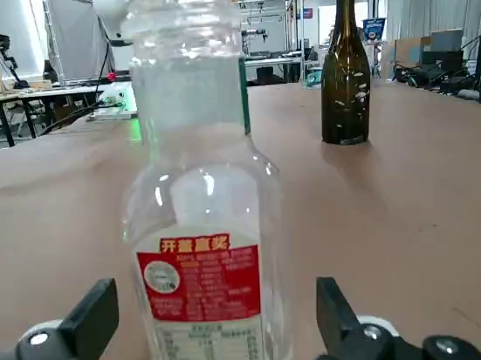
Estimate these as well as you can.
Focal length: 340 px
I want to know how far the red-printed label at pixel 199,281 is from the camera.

Estimated at 11.2 centimetres.

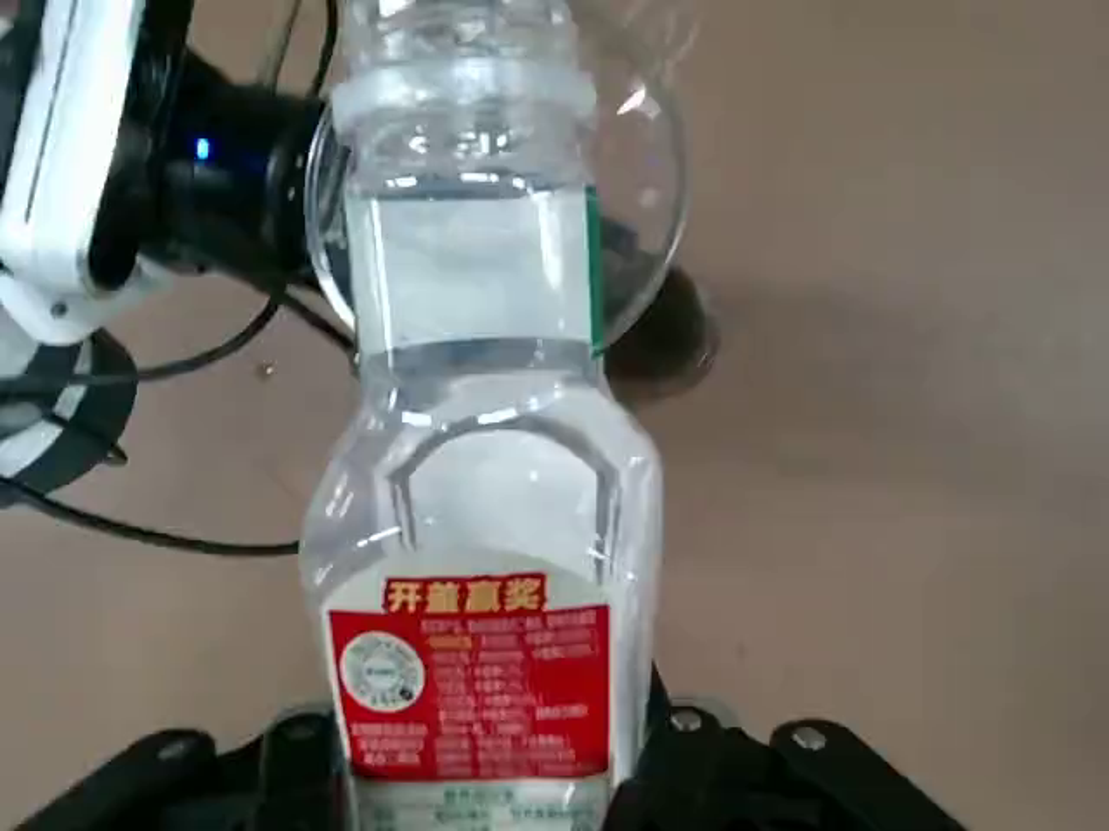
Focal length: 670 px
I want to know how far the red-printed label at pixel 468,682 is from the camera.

Estimated at 9.5 centimetres.

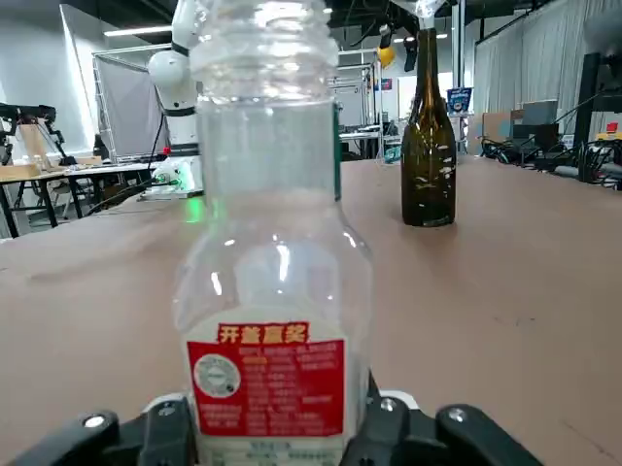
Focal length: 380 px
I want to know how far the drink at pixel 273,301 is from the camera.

Estimated at 9.5 centimetres.

